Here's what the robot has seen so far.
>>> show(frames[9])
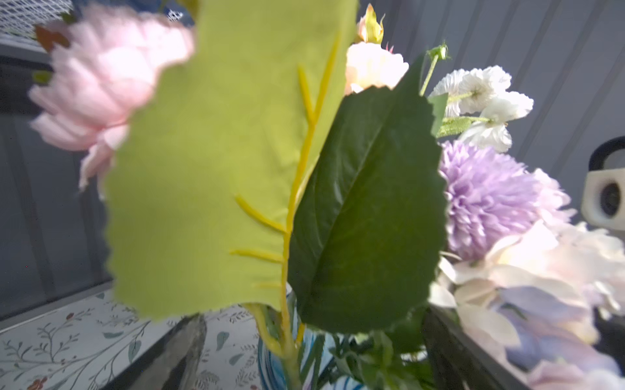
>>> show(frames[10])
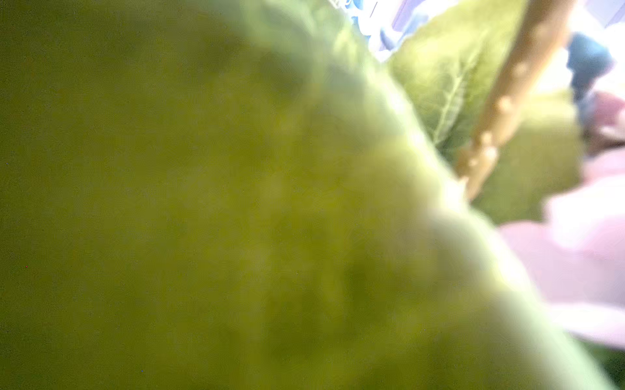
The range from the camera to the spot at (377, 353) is 4.4cm.
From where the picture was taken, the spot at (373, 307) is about 4.3cm away.
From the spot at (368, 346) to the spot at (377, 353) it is 0.6cm.
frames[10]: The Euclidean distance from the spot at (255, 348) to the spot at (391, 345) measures 3.3cm.
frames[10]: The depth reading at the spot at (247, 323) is 3.7cm.
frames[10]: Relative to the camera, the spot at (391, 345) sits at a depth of 5.2cm.
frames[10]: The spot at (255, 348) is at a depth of 3.7cm.
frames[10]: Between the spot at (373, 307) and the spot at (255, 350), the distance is 2.3cm.
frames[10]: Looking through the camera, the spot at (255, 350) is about 3.7cm away.
